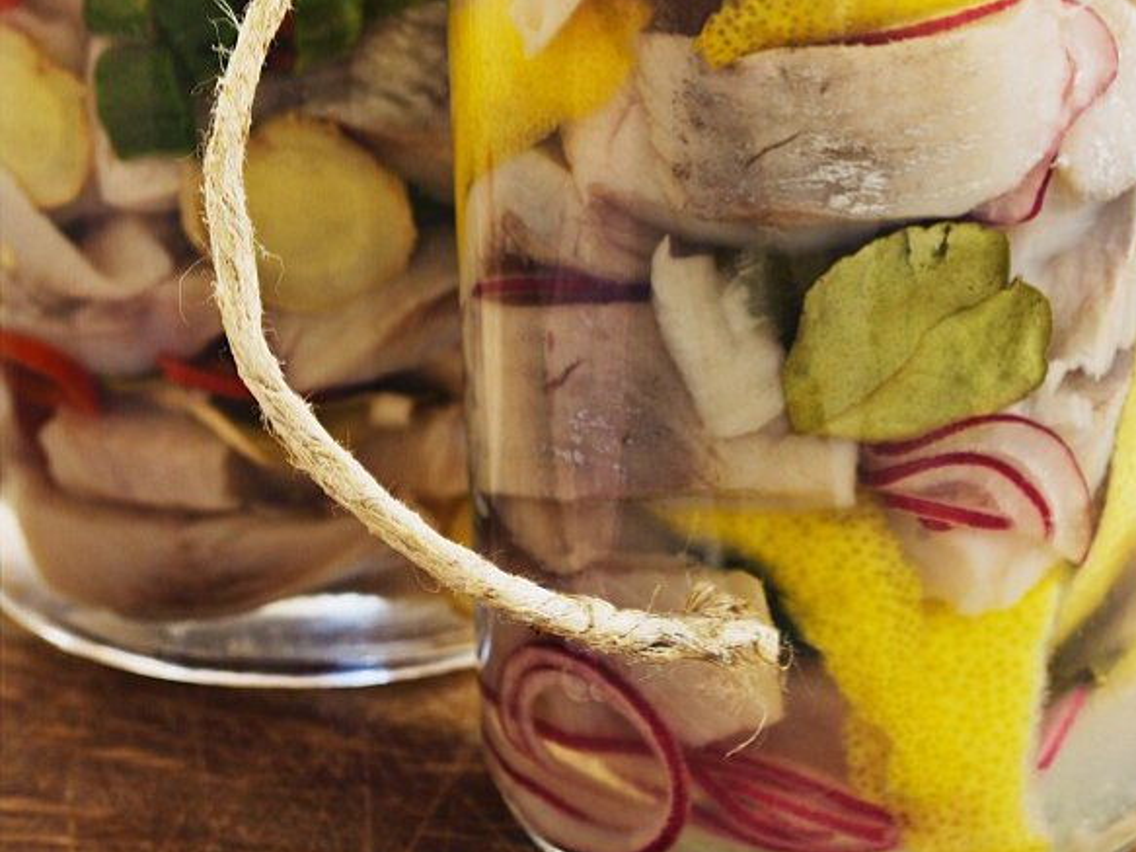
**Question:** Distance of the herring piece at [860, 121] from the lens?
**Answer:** Depth: 18.5 inches.

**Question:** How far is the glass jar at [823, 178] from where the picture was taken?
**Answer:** Estimated at 18.5 inches.

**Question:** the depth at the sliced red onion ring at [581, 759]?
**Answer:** The depth is 20.1 inches.

